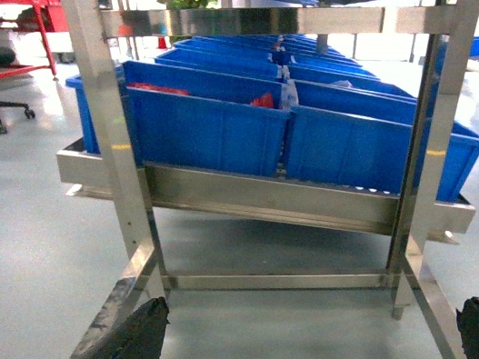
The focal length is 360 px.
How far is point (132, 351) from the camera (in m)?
0.083
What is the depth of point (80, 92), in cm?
77.5
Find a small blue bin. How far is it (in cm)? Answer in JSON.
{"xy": [333, 147], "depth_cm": 85.7}
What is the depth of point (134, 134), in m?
0.694
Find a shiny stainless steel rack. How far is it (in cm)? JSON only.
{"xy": [412, 217], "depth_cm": 75.4}
